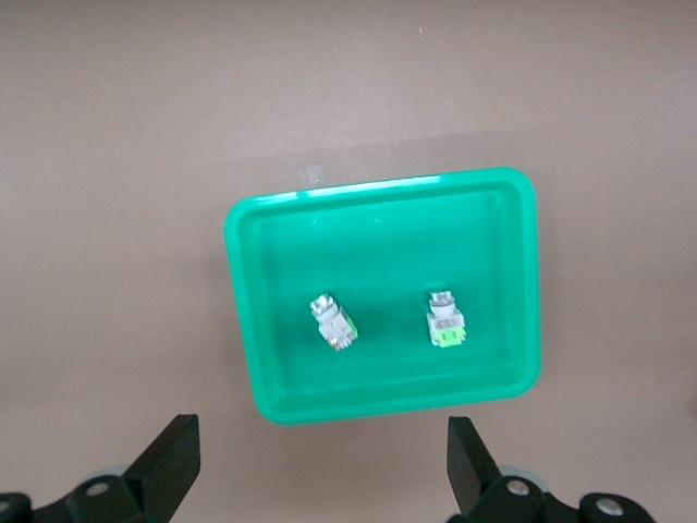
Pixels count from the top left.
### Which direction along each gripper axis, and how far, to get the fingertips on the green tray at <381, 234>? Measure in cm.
4.3 right, 7.0 up and 31.6 forward

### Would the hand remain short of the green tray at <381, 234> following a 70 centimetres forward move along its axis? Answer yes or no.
no

